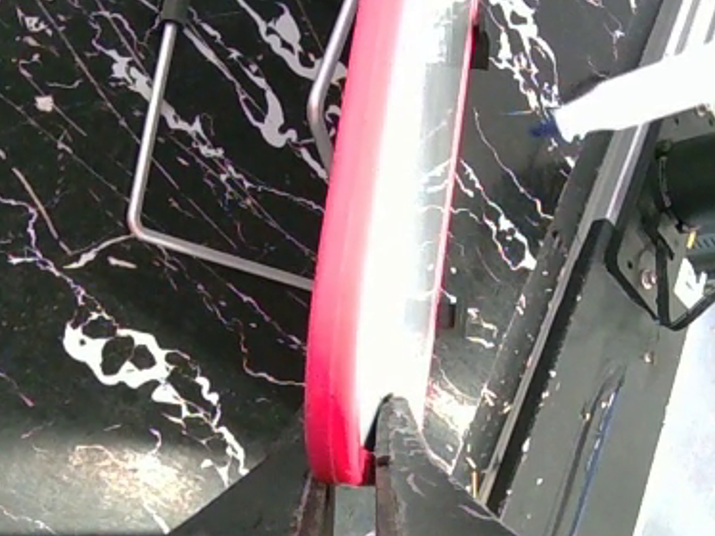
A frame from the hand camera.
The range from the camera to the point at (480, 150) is 435 millimeters.
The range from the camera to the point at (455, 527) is 83 millimeters.
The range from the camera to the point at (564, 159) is 486 millimeters.
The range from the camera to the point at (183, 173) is 313 millimeters.
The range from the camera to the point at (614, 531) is 458 millimeters.
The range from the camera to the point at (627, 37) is 558 millimeters.
